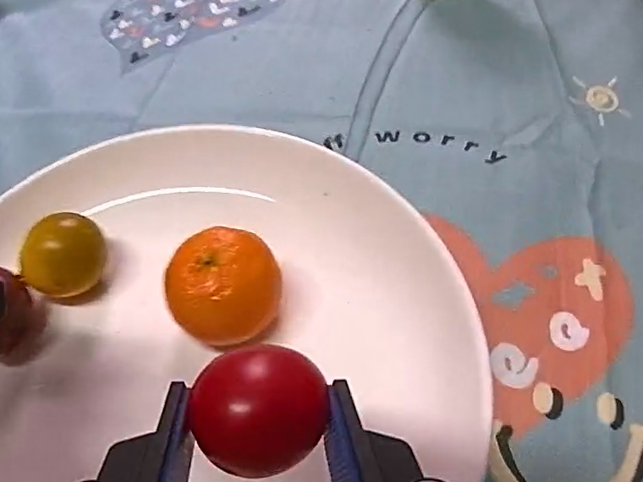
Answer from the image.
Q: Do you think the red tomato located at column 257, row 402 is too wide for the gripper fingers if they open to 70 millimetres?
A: nope
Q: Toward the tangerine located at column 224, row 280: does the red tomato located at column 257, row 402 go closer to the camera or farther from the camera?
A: farther
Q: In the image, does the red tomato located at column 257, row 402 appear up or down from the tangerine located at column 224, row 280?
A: down
